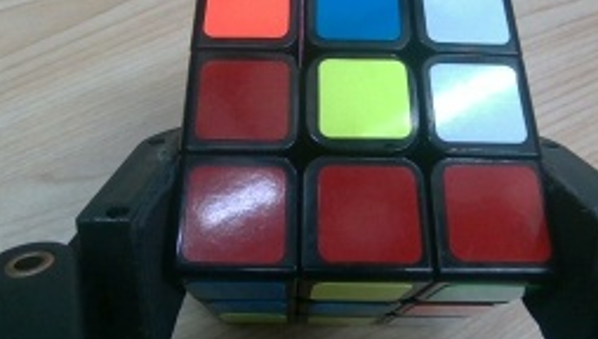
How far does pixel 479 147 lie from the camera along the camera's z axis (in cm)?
8.5

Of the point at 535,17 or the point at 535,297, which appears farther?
the point at 535,17

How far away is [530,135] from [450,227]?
22 mm

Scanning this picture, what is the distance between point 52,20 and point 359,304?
125mm

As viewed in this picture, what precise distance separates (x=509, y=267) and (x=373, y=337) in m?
0.054

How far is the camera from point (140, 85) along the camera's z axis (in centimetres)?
14.5

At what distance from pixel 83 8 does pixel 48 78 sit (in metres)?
0.026

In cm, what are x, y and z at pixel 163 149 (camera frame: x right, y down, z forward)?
(-2.4, -0.4, 9.1)

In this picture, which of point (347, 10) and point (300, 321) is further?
point (300, 321)

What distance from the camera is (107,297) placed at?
0.074m

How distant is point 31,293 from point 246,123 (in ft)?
0.131

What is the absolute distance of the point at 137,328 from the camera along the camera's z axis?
0.076m

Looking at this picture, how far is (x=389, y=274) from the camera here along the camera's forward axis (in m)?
0.077

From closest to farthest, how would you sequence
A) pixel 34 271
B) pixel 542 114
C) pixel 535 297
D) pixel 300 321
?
pixel 34 271 < pixel 535 297 < pixel 300 321 < pixel 542 114

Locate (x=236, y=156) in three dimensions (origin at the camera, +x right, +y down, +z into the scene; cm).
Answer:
(-1.0, -0.2, 8.3)

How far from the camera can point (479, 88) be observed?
0.088m

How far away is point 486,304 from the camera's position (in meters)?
0.093

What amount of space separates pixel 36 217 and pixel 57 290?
0.076m

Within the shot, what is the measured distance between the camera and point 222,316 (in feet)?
0.381

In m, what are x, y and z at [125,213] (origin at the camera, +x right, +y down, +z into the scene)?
(-0.025, 0.006, 0.073)

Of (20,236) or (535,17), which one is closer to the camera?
(20,236)

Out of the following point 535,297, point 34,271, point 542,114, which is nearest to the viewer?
point 34,271

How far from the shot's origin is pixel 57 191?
0.433ft
